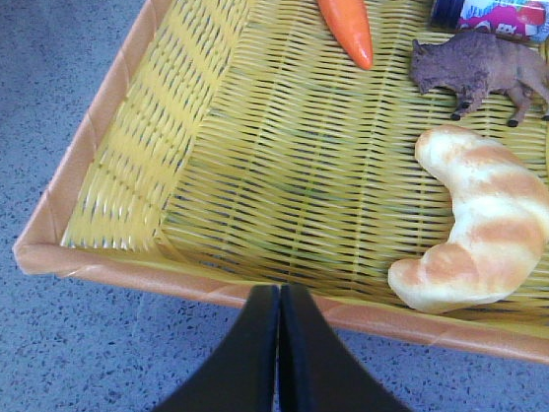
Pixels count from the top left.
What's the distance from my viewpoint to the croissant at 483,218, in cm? The camera is 24.5 centimetres from the croissant at 483,218.
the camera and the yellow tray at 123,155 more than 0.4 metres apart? Nope.
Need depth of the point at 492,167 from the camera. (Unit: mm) Maybe 256 millimetres.
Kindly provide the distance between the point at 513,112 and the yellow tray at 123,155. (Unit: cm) The distance is about 24.5 centimetres.
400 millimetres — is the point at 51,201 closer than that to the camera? Yep.
